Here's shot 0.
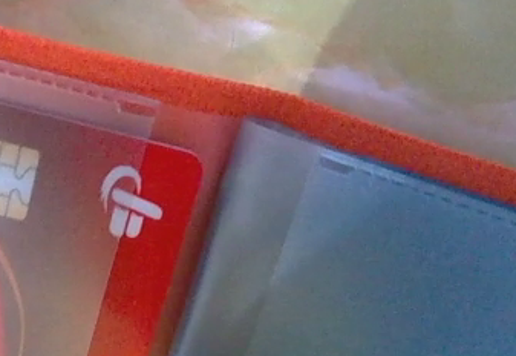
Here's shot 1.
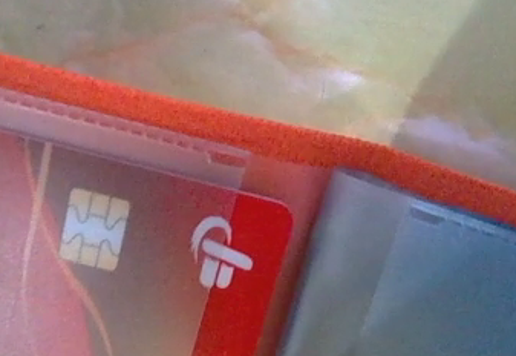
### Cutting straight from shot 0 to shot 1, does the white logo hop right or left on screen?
right

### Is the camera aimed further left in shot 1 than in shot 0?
yes

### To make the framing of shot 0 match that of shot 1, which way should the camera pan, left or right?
left

